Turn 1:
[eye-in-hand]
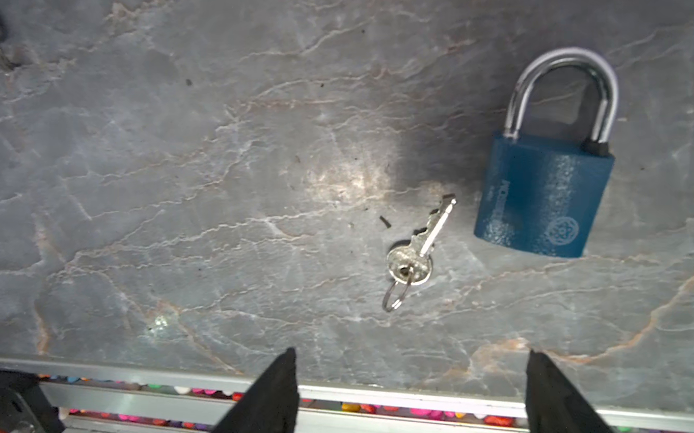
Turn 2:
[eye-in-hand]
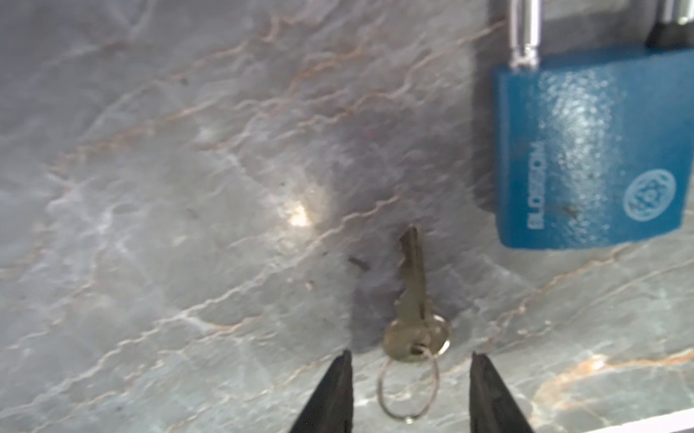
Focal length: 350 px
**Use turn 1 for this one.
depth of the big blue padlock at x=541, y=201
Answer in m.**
0.102

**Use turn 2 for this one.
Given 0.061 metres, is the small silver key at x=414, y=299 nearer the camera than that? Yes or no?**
No.

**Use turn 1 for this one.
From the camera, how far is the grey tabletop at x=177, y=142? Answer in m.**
0.160

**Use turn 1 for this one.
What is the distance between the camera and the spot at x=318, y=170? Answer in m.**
0.142

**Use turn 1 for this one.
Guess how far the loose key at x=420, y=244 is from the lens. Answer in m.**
0.141

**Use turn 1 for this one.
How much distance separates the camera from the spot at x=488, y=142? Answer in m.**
0.113

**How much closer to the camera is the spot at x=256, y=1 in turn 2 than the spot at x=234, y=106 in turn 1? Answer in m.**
0.076

